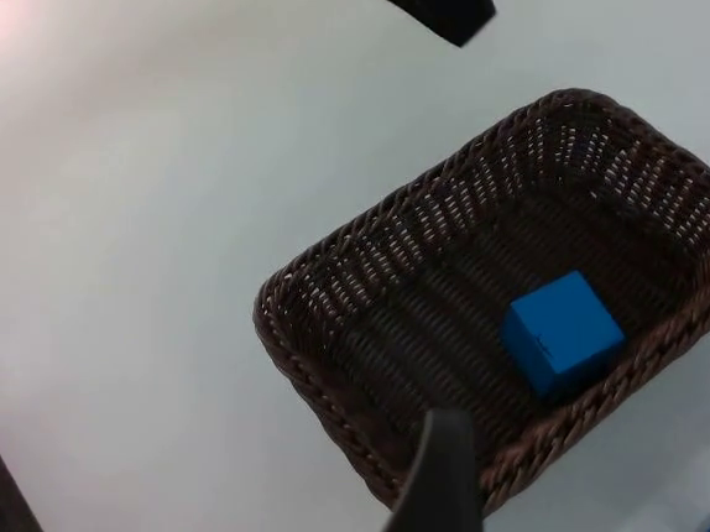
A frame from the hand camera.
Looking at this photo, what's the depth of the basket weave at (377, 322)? 536 mm.
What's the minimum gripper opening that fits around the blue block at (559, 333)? 68 mm.
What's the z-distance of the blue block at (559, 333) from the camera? 458 mm.
